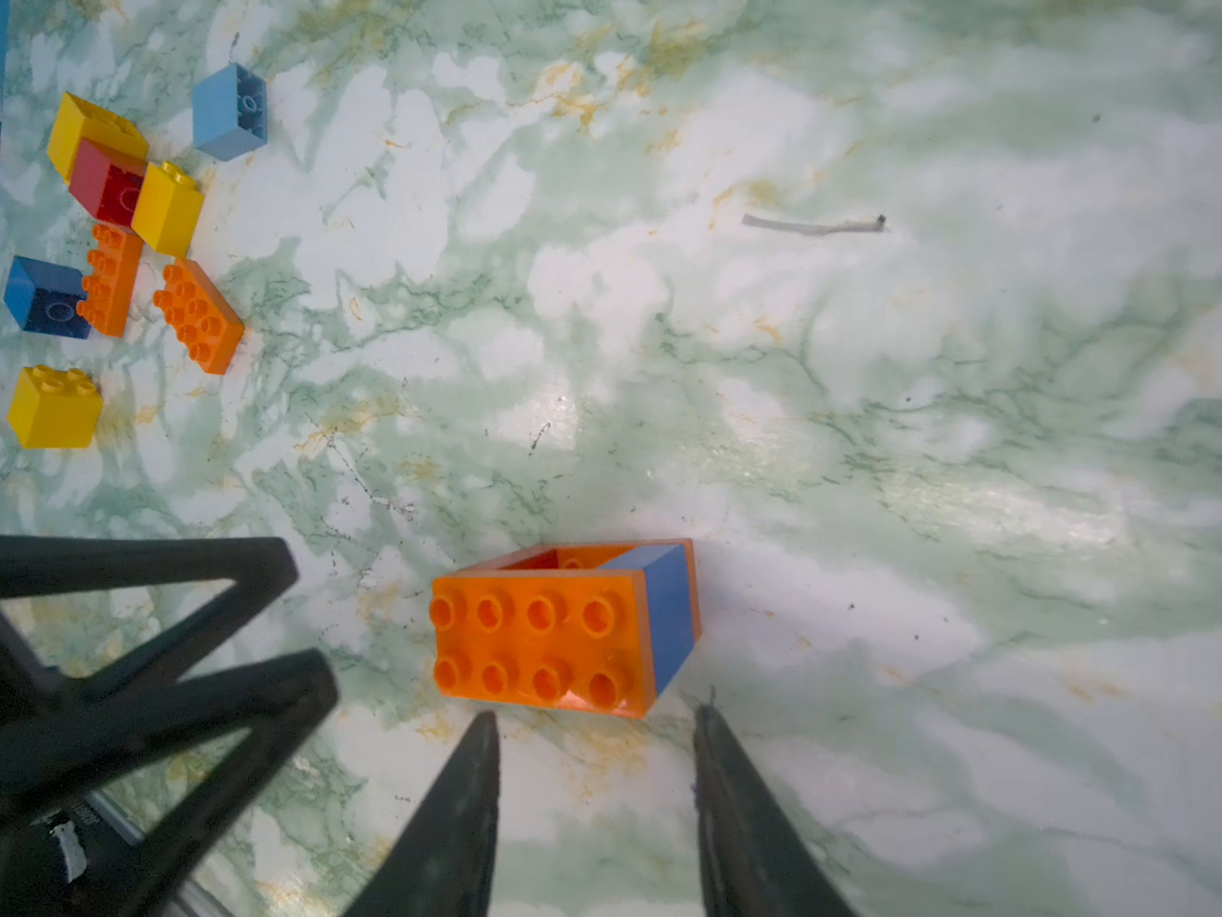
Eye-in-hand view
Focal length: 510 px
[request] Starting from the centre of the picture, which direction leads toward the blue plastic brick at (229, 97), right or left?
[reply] left
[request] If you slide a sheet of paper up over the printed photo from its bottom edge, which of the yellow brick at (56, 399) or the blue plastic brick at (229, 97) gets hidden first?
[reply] the yellow brick
